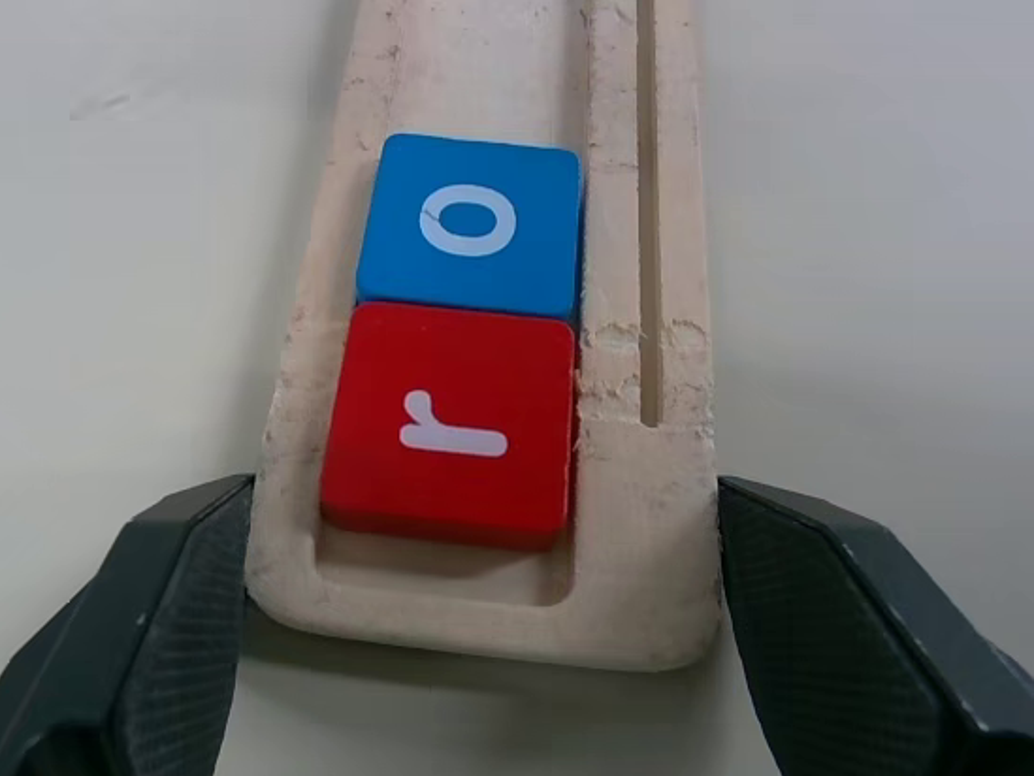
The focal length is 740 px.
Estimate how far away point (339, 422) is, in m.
0.097
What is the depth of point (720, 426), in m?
0.117
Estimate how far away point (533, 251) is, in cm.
10.7
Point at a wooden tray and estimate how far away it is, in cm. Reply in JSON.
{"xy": [592, 76], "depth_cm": 12.8}
